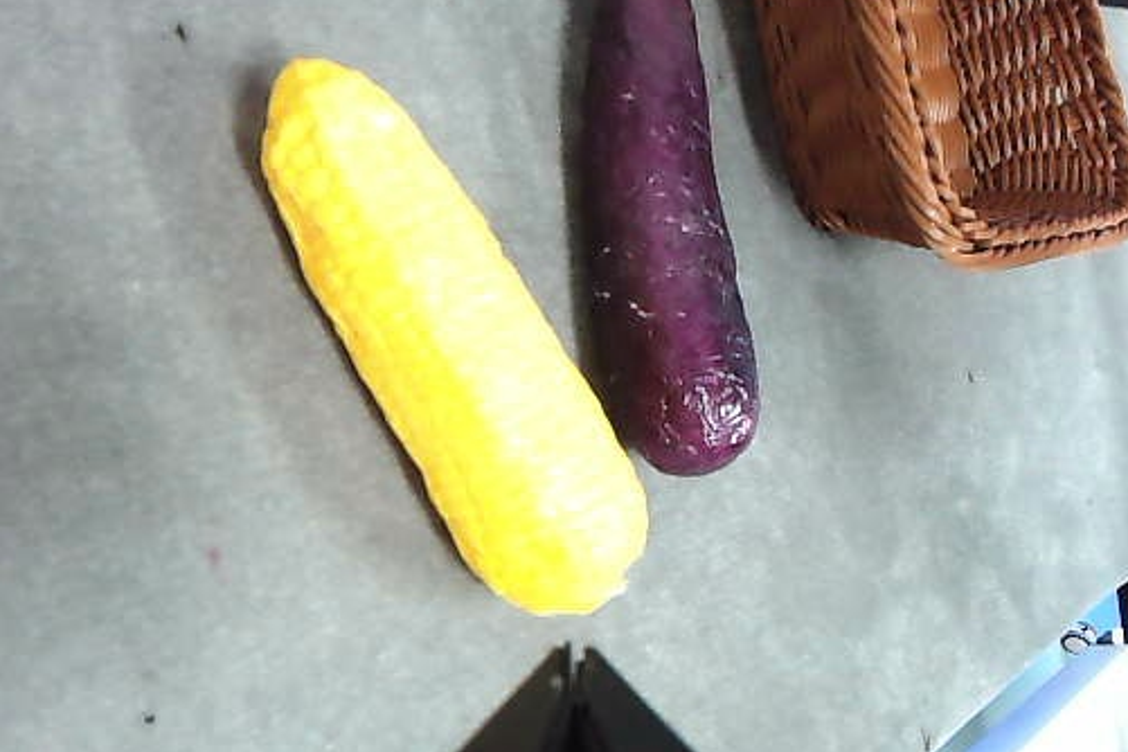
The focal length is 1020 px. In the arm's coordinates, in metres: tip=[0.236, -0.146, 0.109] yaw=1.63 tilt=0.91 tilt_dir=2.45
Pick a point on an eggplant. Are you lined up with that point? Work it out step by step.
Eggplant: pixel (669, 318)
Spot straight below the gripper: (250, 706)
Offset right in the picture ≈ 0.093 m
Offset up in the picture ≈ 0.099 m
Picture right, in the arm's axes = (cos(yaw), sin(yaw)) = (cos(1.63), sin(1.63)) = (-0.059, 0.998)
Picture up, in the arm's axes = (-sin(yaw), cos(yaw)) = (-0.998, -0.059)
Move = offset right × picture right + offset up × picture up = 0.093 × (-0.059, 0.998) + 0.099 × (-0.998, -0.059) = (-0.104, 0.087) m
Target = tip + move = (0.236, -0.146) + (-0.104, 0.087) = (0.132, -0.059) m
Distance to move = √((-0.104)² + 0.087²) = 0.136 m
Lined up (within 0.02 m)? 0.136 ≥ 0.02, so no
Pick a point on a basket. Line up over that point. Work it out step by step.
Basket: pixel (949, 93)
Spot straight below the gripper: (250, 706)
Offset right in the picture ≈ 0.282 m
Offset up in the picture ≈ 0.259 m
Picture right, in the arm's axes = (cos(yaw), sin(yaw)) = (cos(1.63), sin(1.63)) = (-0.059, 0.998)
Picture up, in the arm's axes = (-sin(yaw), cos(yaw)) = (-0.998, -0.059)
Move = offset right × picture right + offset up × picture up = 0.282 × (-0.059, 0.998) + 0.259 × (-0.998, -0.059) = (-0.275, 0.266) m
Target = tip + move = (0.236, -0.146) + (-0.275, 0.266) = (-0.039, 0.120) m
Distance to move = √((-0.275)² + 0.266²) = 0.383 m
Already lined up (within 0.02 m)? 0.383 ≥ 0.02, so no
